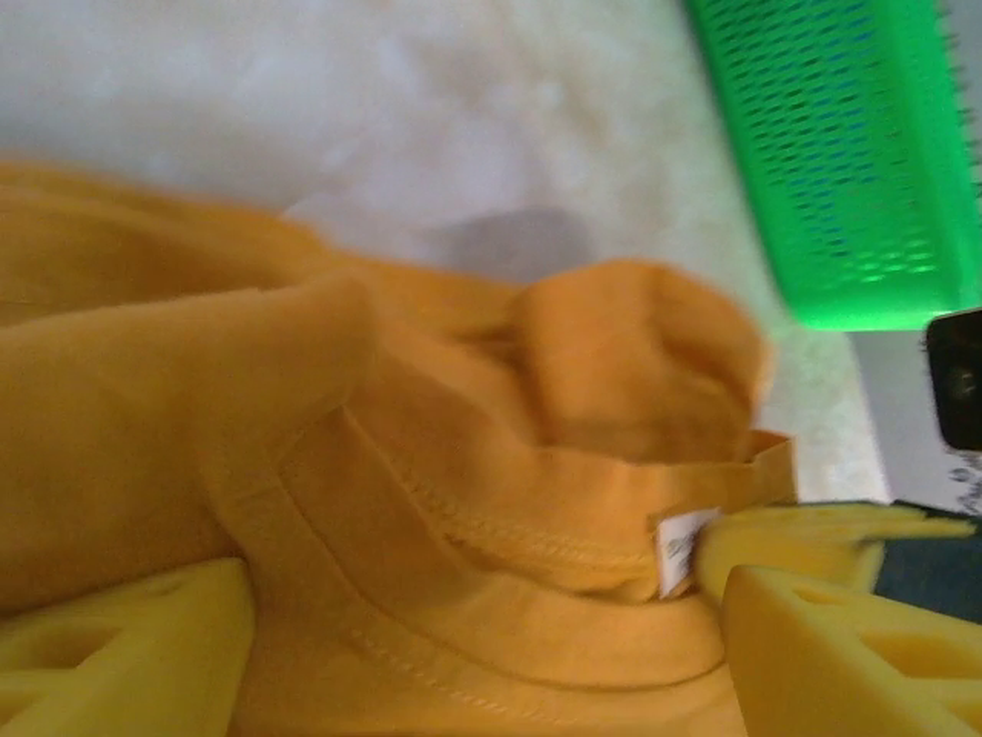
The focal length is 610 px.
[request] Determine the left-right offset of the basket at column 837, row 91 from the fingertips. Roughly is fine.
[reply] right 183 mm
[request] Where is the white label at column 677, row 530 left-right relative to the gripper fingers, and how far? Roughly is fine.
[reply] right 47 mm
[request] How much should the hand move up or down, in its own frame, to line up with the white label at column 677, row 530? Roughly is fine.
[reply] down 27 mm
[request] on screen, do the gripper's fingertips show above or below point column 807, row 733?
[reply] above
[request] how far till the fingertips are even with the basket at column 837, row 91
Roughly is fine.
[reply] 277 mm
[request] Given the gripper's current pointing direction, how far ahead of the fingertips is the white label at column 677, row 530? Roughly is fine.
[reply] 47 mm
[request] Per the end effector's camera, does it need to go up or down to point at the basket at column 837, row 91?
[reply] up
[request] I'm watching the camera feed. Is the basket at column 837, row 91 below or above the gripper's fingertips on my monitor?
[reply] above
